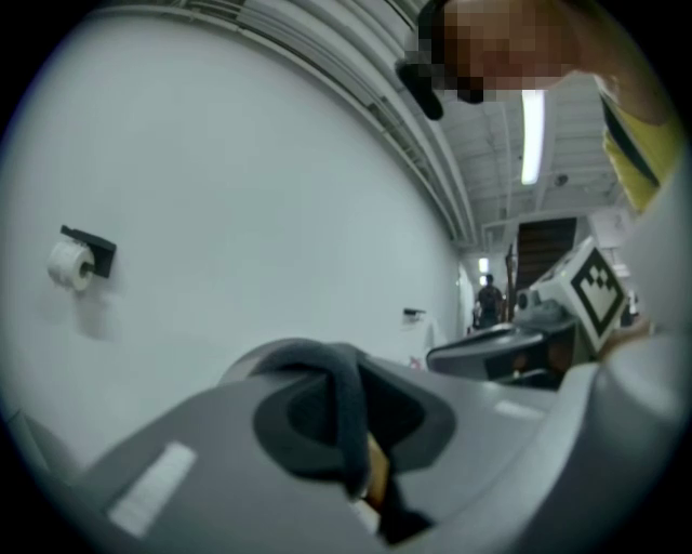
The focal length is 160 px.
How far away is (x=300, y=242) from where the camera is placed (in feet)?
2.09

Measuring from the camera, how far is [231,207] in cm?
45.5

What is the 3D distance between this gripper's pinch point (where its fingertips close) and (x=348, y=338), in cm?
72.8

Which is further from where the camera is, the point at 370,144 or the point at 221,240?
the point at 370,144

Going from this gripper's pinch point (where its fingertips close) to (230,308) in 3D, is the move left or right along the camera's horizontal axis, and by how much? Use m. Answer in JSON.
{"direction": "left", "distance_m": 0.372}

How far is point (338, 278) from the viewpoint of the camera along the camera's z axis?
0.77 meters

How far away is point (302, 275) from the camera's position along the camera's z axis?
637 millimetres

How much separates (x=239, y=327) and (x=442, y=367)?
55.2 cm

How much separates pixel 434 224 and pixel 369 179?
1469 mm

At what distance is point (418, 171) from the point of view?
55.61 inches

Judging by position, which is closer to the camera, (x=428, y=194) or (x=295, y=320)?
(x=295, y=320)

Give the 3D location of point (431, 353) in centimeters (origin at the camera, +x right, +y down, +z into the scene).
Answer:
(7.8, 7.0, 13.2)

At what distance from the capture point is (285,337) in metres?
0.57

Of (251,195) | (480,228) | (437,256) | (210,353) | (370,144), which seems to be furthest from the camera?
(480,228)

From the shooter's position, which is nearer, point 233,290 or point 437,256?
point 233,290

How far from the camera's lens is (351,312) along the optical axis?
821 mm

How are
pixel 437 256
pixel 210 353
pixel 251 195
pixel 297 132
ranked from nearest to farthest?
pixel 210 353, pixel 251 195, pixel 297 132, pixel 437 256

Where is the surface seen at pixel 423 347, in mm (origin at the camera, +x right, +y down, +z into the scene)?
(782, 723, 1508)

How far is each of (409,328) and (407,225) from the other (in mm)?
894

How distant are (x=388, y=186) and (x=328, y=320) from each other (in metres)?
1.14

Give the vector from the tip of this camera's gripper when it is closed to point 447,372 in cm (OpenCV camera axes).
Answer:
(7.8, 2.9, 0.6)

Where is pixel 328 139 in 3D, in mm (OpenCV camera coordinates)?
(-108, -800, 774)

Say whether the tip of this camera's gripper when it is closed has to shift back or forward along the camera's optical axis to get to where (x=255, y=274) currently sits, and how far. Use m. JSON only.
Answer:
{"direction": "forward", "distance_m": 0.400}

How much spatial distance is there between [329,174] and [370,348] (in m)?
0.99

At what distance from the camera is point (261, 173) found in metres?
0.52

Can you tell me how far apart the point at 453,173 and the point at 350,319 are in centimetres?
179.0

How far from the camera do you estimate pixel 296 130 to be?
63.0 centimetres
